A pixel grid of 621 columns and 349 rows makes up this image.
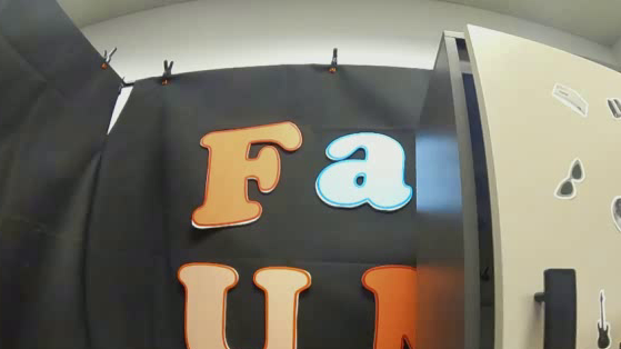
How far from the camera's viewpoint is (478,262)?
29.0 cm

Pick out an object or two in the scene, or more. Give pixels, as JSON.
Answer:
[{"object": "cabinet door", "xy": [592, 251]}, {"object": "black vertical handle", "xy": [554, 347]}]

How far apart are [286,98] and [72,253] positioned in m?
0.733

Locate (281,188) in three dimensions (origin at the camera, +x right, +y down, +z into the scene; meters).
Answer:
(-0.067, 0.035, 0.819)

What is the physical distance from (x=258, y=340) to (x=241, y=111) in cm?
67.8

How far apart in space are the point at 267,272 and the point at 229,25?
6.602ft

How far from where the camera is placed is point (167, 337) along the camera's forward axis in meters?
0.700

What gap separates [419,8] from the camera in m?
2.049

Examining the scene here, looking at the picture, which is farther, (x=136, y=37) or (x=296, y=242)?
(x=136, y=37)

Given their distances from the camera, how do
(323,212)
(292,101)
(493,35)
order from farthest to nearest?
1. (292,101)
2. (323,212)
3. (493,35)

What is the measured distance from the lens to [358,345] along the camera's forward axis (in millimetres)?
612

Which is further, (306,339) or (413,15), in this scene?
(413,15)

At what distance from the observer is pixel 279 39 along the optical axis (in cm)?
201.0

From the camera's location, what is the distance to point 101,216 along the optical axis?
827mm

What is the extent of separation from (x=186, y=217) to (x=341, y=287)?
420mm

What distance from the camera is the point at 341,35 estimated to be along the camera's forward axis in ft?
6.520

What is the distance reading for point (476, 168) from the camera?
0.339 metres

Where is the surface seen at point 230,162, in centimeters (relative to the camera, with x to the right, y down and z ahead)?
(-20.1, -3.8, 88.2)
